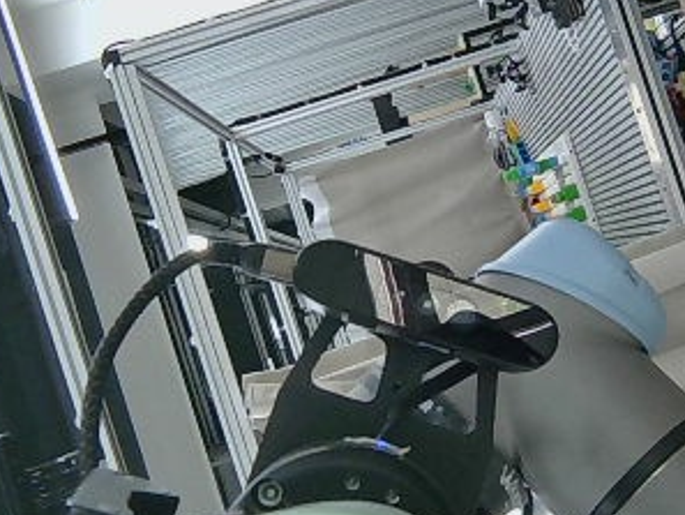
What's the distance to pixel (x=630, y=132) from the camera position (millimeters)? 2236
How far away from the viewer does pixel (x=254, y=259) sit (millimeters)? 345
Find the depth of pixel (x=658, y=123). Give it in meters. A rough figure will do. 2.03
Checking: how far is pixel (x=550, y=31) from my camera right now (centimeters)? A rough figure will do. 274
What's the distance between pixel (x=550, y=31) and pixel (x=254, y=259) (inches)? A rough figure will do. 100
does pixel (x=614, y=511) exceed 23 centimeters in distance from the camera Yes.
